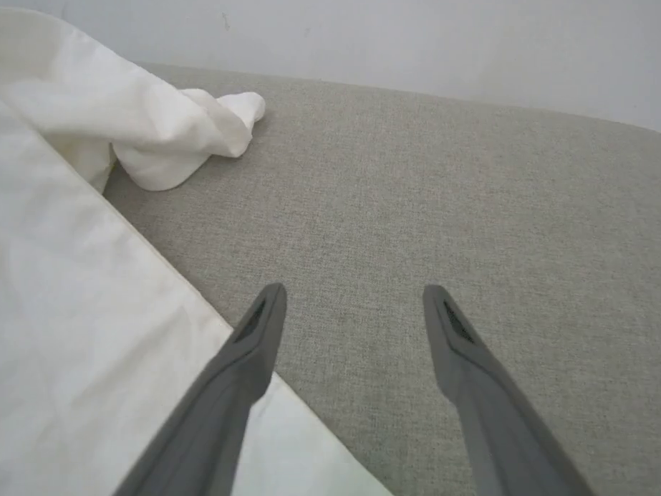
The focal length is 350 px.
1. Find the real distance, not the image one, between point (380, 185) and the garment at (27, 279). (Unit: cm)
19.1 cm
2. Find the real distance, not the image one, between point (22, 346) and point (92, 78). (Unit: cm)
14.5 cm
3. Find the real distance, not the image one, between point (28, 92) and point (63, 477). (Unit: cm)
18.3 cm
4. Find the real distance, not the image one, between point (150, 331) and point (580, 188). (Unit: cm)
29.6 cm
